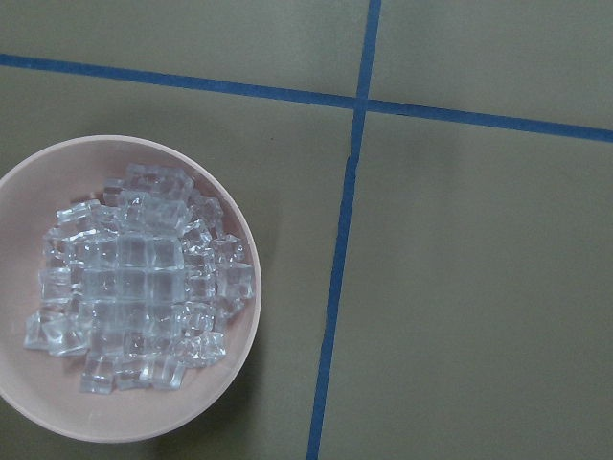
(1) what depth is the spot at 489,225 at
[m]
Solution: Its depth is about 0.377 m.
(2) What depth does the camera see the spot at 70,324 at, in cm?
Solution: I'd estimate 32.8 cm.
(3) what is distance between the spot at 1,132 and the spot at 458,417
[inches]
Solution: Around 18.4 in.
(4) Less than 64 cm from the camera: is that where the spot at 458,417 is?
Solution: Yes
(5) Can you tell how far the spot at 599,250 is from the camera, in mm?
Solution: Roughly 375 mm from the viewpoint.
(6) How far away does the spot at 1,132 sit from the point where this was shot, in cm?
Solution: Depth: 38.6 cm.
